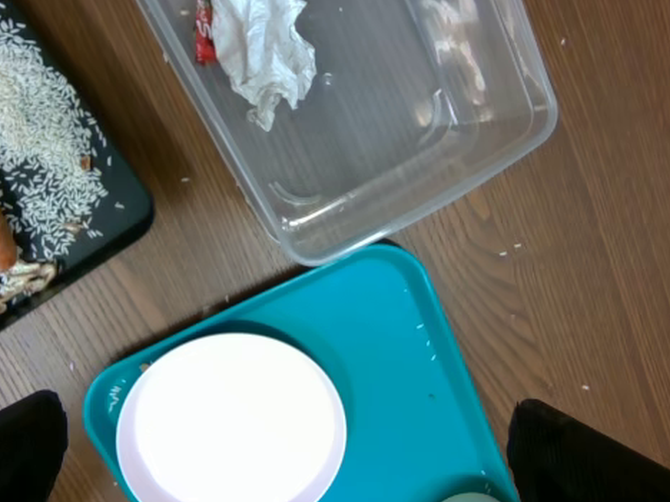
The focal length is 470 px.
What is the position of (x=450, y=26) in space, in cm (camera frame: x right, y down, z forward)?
(8.4, -16.6, 35.3)

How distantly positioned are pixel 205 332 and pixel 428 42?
289 millimetres

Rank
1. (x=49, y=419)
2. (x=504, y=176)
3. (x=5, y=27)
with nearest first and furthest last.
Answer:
(x=49, y=419) → (x=5, y=27) → (x=504, y=176)

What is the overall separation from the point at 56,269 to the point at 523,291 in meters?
0.39

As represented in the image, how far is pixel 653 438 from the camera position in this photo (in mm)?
492

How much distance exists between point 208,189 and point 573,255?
323 millimetres

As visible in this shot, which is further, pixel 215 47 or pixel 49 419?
pixel 215 47

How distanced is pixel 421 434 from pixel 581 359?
0.548 ft

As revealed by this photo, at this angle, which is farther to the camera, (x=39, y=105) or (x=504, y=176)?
(x=504, y=176)

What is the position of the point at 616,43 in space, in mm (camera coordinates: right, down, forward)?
(230, -171, 405)

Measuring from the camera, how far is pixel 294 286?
379mm

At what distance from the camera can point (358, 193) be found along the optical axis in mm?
377

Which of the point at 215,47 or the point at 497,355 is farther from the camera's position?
the point at 497,355

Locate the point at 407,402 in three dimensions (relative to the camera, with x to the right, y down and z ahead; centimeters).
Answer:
(6.3, 13.6, 42.3)

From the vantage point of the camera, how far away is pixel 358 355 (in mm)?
404

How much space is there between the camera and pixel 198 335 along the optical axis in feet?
1.21

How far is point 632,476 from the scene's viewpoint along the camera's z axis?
68 millimetres

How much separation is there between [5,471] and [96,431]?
1.087ft

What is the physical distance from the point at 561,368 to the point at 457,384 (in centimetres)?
10.9

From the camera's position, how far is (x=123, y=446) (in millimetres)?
356

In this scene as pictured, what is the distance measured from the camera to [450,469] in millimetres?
446

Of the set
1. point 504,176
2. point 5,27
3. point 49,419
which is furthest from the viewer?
point 504,176

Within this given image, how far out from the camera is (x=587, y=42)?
0.40m
